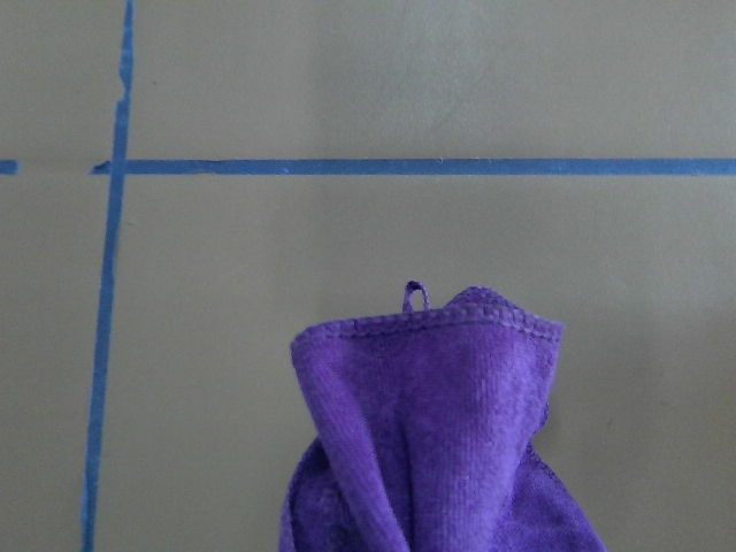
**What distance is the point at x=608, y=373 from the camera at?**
~34.1 centimetres

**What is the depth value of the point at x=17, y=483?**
~36.3 centimetres

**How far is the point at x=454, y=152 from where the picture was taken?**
~36.7 centimetres

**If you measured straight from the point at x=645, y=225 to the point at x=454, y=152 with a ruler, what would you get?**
~13.5 centimetres

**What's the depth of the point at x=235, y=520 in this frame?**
~35.1 centimetres

